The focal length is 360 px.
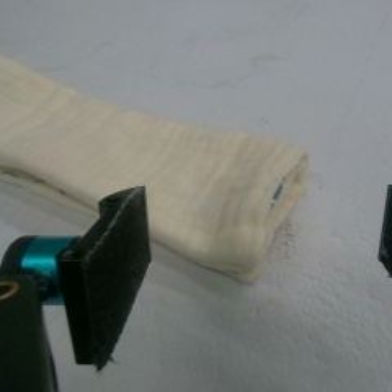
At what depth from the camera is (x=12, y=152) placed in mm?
184

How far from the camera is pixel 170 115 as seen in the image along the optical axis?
0.743ft

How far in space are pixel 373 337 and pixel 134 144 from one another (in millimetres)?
138

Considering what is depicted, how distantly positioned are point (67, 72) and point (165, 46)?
0.256ft

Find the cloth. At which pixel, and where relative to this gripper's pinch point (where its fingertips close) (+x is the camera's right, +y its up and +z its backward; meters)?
[129, 163], offset (-0.051, 0.024, -0.065)

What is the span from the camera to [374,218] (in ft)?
0.51

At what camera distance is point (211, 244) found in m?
0.14

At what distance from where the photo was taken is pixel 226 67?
0.840ft

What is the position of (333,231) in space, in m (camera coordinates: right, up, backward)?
(0.063, -0.016, -0.156)

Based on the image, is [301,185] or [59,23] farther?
[59,23]

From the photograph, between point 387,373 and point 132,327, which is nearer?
point 387,373

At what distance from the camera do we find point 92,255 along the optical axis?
0.07 metres

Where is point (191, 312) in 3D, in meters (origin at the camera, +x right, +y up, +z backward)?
(-0.001, -0.046, -0.141)

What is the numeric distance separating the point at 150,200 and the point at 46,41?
0.769 feet

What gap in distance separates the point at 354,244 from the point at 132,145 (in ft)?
0.38

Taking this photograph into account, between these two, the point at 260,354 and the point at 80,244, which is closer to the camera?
the point at 80,244

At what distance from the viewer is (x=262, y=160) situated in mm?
150

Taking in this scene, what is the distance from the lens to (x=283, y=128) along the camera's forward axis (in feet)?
0.67
